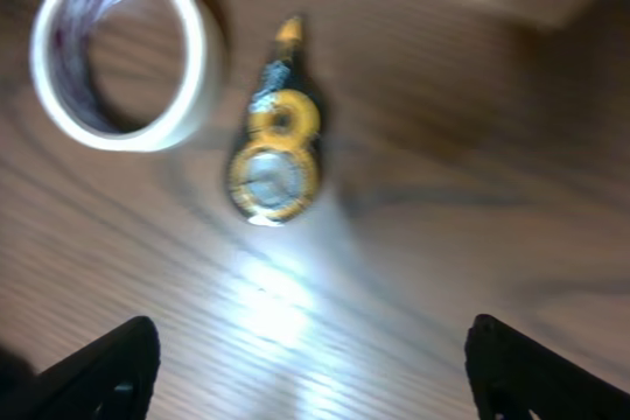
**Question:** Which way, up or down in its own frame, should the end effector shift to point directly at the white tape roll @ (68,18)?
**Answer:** up

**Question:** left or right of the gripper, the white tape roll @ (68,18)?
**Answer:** left

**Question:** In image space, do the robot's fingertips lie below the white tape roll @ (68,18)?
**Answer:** yes

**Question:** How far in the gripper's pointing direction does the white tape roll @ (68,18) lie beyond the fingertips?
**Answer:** 14.7 centimetres

